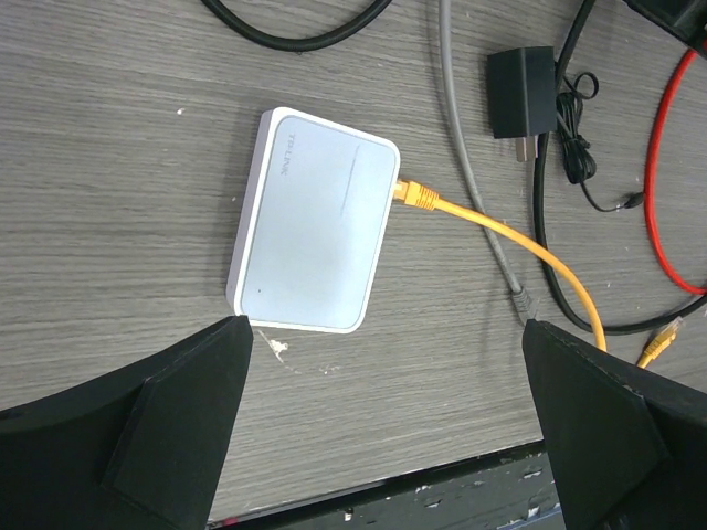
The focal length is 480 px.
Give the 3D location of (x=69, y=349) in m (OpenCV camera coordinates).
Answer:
(-0.128, 0.038, 0.226)

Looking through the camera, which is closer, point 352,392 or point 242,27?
point 242,27

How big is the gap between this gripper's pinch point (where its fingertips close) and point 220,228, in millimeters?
124

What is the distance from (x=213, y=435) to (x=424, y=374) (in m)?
0.209

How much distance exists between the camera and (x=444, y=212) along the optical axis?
0.291 m

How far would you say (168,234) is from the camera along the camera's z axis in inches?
9.15

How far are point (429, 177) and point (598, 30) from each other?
166mm

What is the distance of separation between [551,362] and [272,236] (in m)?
0.146

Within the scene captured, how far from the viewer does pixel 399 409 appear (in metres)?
0.308

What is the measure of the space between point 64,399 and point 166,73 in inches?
6.81

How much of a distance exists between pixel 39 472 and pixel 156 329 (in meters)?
0.184

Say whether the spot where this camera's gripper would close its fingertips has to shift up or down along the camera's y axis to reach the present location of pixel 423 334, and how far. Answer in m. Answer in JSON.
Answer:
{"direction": "down", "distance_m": 0.026}

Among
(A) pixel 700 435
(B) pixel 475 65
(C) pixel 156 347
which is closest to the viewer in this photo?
(A) pixel 700 435

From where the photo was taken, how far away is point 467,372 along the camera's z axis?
0.326m

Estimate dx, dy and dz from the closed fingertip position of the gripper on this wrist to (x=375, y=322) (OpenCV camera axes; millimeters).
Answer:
(4, 16, 139)

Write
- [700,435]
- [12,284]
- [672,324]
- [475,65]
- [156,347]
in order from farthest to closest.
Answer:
[672,324] → [475,65] → [156,347] → [12,284] → [700,435]

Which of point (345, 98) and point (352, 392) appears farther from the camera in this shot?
point (352, 392)

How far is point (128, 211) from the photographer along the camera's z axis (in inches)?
8.81

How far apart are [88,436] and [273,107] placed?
19.5 centimetres

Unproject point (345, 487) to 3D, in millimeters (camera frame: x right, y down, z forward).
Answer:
(-5, 142, 304)

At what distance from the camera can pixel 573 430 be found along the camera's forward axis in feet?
0.341

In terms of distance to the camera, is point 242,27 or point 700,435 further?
point 242,27

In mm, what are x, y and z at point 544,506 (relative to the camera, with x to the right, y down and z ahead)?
(162, 205, 389)

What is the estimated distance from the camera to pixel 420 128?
0.896 feet

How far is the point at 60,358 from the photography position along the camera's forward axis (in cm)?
22.5

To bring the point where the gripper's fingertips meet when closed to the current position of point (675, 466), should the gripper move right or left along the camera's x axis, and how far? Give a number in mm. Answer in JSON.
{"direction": "right", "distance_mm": 37}

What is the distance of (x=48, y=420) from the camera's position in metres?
0.071
